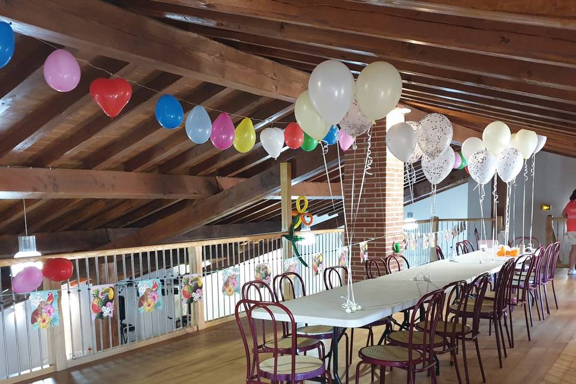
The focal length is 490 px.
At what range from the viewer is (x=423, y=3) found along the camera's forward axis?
226 cm

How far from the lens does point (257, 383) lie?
3109 millimetres

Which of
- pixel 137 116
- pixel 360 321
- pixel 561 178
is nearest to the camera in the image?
pixel 360 321

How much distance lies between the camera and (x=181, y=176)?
26.5 ft

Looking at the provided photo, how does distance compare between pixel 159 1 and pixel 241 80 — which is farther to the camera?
pixel 241 80

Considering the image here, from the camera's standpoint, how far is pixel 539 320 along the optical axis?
6133mm

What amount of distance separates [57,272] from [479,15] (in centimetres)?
407

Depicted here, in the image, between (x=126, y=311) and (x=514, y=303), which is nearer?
(x=514, y=303)

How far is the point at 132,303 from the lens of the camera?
11938mm

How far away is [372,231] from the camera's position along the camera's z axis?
6.83m

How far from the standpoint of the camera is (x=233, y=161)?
8.70 metres

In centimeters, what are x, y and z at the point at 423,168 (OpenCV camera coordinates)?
(155, -27, 559)

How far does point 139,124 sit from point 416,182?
10512 millimetres

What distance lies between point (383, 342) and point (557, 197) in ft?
29.2

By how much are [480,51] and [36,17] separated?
2757mm

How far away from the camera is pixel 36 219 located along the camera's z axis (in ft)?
25.6

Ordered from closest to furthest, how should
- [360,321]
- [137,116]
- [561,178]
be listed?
[360,321]
[137,116]
[561,178]

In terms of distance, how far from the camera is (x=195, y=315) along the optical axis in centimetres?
596

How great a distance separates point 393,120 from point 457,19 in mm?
3958

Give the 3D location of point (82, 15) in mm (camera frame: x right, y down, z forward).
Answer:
(-1424, -1220, 3373)

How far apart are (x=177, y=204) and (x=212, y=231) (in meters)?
1.60

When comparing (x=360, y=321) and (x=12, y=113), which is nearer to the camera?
(x=360, y=321)

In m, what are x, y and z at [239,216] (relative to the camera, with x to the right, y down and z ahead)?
(-1.15, 0.57, 11.45)
